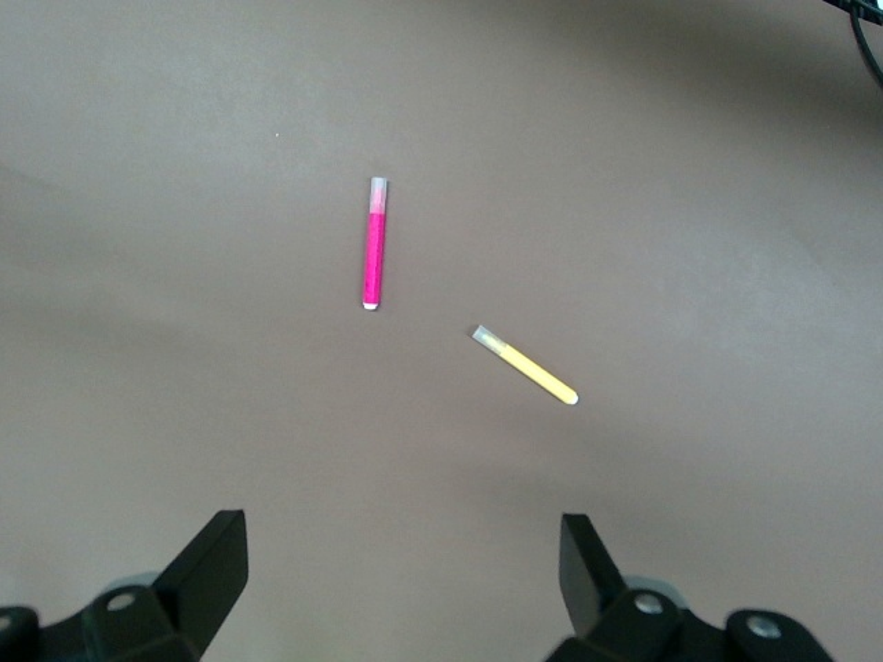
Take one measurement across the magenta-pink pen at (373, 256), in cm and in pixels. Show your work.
Physical size ~ 13.3 cm
Edge pixels: (370, 309), (379, 179)
Size in pixels = sqrt((379 - 370)**2 + (309 - 179)**2) = 130 px
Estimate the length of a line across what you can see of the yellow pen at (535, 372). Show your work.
Physical size ~ 13.1 cm
Edge pixels: (476, 331), (576, 401)
Size in pixels = sqrt((576 - 476)**2 + (401 - 331)**2) = 122 px
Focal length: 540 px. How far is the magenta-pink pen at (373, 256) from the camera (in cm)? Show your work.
Distance from the camera = focal length * physical size / size in pixels = 540 * 13.3 / 130 = 55.2 cm
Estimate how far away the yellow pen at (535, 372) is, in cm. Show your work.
Distance from the camera = focal length * physical size / size in pixels = 540 * 13.1 / 122 = 58.0 cm
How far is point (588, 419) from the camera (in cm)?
58.1
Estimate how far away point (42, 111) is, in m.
0.53
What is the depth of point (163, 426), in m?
0.58
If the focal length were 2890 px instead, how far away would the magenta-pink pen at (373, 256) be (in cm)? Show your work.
Distance from the camera = focal length * physical size / size in pixels = 2890 * 13.3 / 130 = 295.7 cm
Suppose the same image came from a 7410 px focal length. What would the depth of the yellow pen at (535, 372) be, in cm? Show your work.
Distance from the camera = focal length * physical size / size in pixels = 7410 * 13.1 / 122 = 795.7 cm
